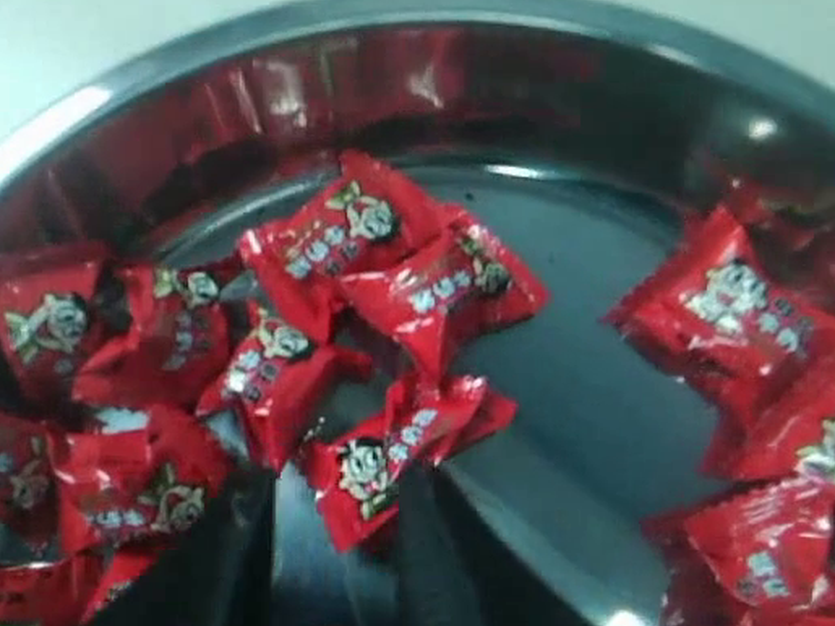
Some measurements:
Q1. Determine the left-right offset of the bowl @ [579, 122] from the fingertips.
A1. It comes to 5.1 cm to the right.

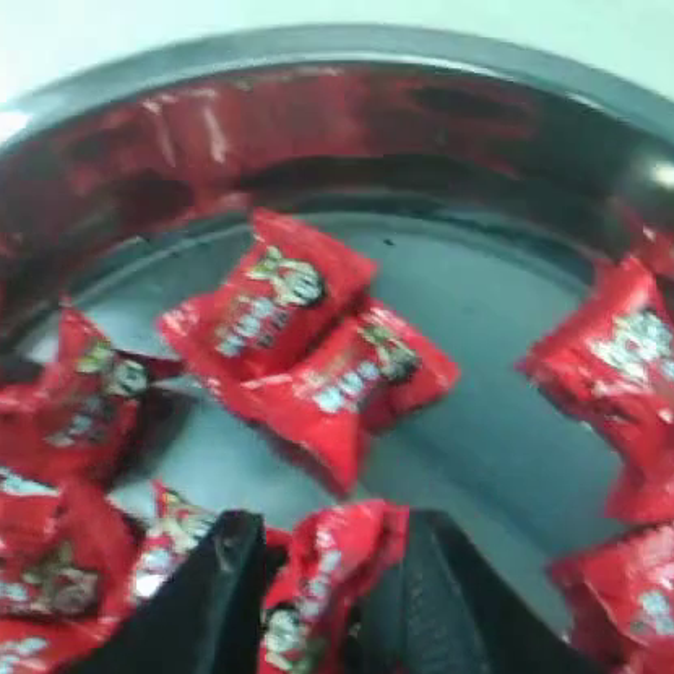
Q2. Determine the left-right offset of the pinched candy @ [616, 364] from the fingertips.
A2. It comes to 5.7 cm to the right.

